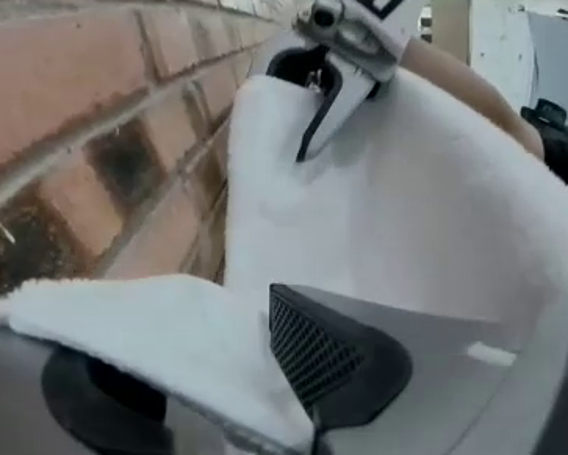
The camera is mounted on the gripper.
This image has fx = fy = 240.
Can you see whether pixel (341, 102) or pixel (41, 82) is farther from the camera? pixel (341, 102)
What's the 3D distance pixel (41, 82) to pixel (60, 183), in metres? Digits only. 0.043
Straight-line distance, pixel (238, 64) to pixel (341, 102), in metres? Digits only. 0.190
I'd like to know which is nearer the camera: pixel (238, 64) or pixel (274, 102). pixel (274, 102)
